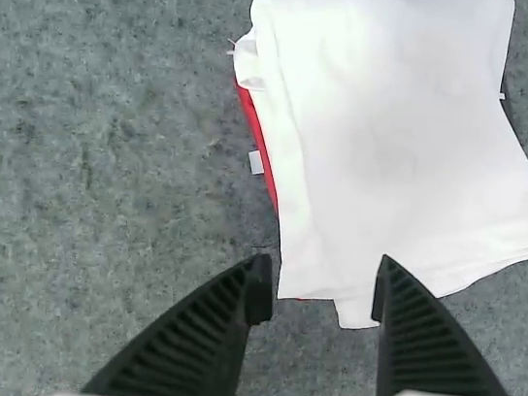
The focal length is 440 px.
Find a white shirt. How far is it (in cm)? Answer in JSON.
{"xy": [392, 129], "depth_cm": 22.4}
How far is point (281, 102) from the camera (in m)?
0.206
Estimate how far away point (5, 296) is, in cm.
26.6
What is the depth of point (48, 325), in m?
0.270
